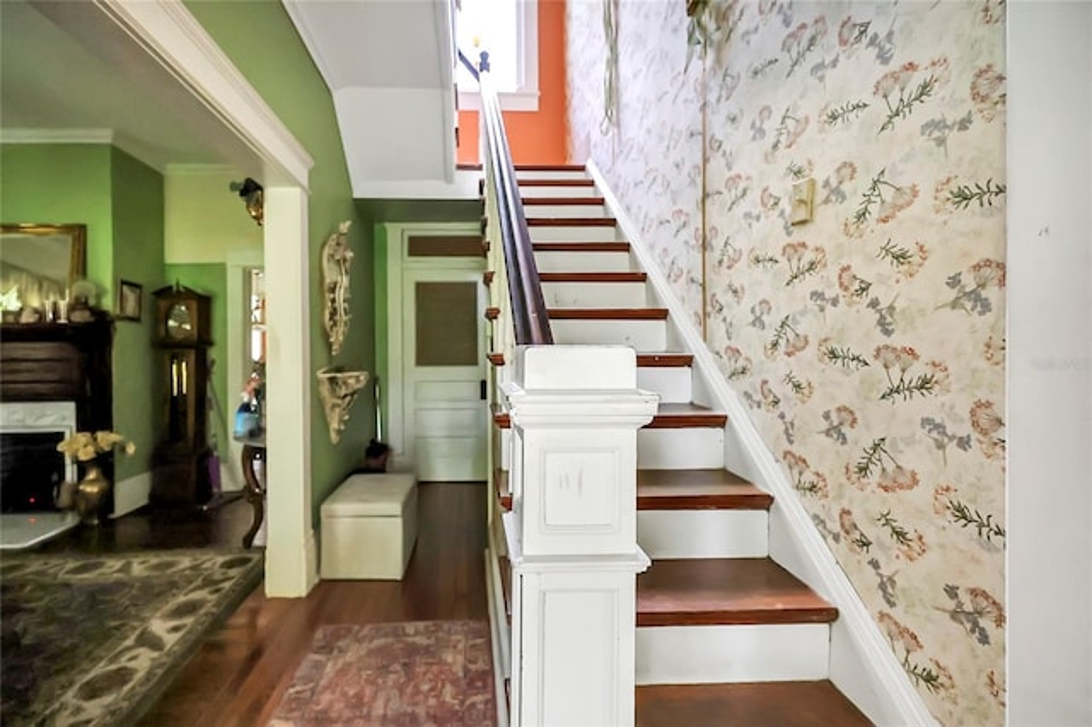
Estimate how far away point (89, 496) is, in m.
3.328
